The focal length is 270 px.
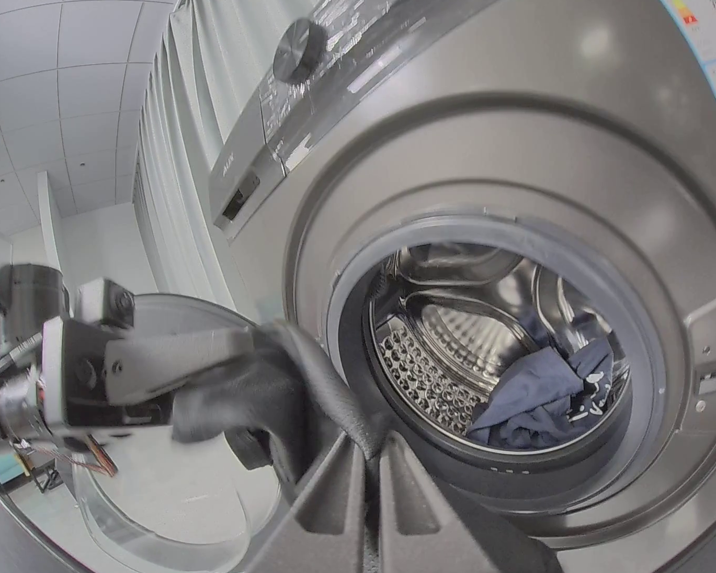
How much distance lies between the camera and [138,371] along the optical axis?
0.109 metres

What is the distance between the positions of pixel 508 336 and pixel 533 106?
1.418ft

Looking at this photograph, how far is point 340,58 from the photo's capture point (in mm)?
162

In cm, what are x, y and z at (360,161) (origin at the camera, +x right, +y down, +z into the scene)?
(0.1, -9.9, 20.6)

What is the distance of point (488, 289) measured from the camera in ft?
1.465

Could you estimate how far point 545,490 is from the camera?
7.66 inches

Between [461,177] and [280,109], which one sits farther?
[280,109]

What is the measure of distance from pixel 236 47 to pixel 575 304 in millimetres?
1561

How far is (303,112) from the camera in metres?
0.205

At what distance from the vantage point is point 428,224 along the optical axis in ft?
0.595

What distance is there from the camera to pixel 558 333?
38.0 cm

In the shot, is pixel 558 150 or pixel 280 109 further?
pixel 280 109

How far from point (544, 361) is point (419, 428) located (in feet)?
0.724

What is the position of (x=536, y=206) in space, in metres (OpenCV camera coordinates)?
(0.103, -0.047, 0.136)

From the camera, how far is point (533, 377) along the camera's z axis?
346 millimetres

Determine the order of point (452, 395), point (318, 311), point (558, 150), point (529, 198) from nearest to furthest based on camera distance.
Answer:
1. point (558, 150)
2. point (529, 198)
3. point (318, 311)
4. point (452, 395)

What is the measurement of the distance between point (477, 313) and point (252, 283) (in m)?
0.391

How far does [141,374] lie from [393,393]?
0.324 metres

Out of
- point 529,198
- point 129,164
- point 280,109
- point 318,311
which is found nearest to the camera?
point 529,198

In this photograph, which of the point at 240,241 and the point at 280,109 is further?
the point at 240,241

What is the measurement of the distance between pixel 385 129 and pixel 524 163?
9.6 cm

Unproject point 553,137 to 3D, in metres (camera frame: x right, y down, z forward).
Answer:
(0.104, -0.080, 0.115)

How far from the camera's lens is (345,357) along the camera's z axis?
323 mm
